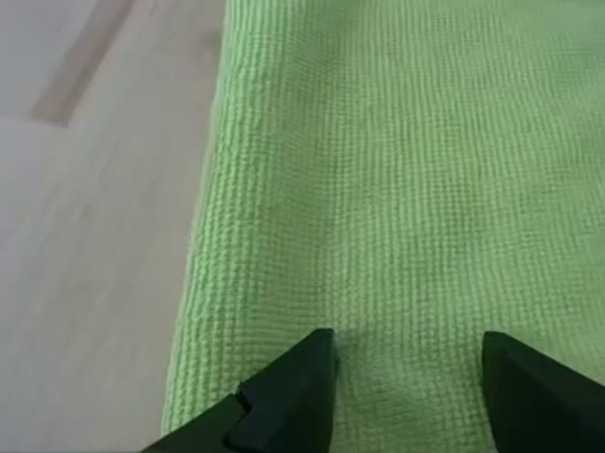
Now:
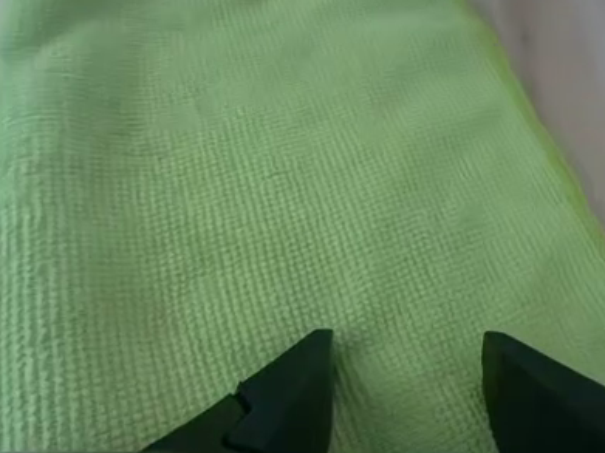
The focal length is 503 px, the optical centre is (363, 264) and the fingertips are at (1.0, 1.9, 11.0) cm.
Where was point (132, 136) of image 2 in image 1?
[333, 68]
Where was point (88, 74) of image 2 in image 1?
[309, 8]
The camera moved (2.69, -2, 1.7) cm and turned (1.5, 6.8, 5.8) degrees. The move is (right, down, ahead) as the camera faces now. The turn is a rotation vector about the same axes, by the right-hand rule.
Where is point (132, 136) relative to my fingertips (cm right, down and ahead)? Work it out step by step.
In image 1: (333, 68)
Lens distortion: small
Without the rotation = (333, 68) rotated by (-1.5, -6.8, -5.8) degrees = (254, 87)
Parallax in x = 254 - 132 = 122 px
Pixels from centre = 254 - 363 = -109 px
Depth = (focal length * move right - pixels from centre * move ahead) / parallax = (503 * 2.69 - (-109) * 1.7) / 122 = (1353.07 - (-185.3)) / 122 = 1538.37 / 122 = 12.6 cm
Right of the camera = (x - centre x) * depth / focal length = (132 - 363) * 12.6 / 503 = -5.8 cm
Down from the camera = (y - centre y) * depth / focal length = (136 - 264) * 12.6 / 503 = -3.2 cm
From the fingertips = (right, down, depth) - fingertips = (-5.8, -3.2, 12.6) - (1.0, 1.9, 11.0) = (-6.8, -5.1, 1.6) cm
Between the fingers? no
